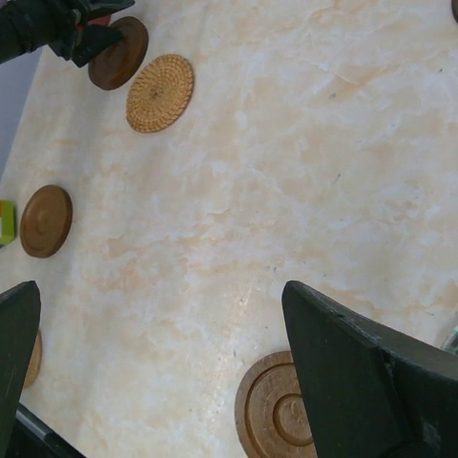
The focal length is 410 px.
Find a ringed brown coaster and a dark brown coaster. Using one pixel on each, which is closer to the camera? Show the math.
Ringed brown coaster: at (161, 90), depth ≈ 52.5 cm
Dark brown coaster: at (46, 217), depth ≈ 60.8 cm
Comparison: 52.5 < 60.8
Closer to the camera: ringed brown coaster
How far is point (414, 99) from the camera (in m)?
0.346
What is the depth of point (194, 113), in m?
0.489
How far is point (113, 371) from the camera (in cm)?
47.7
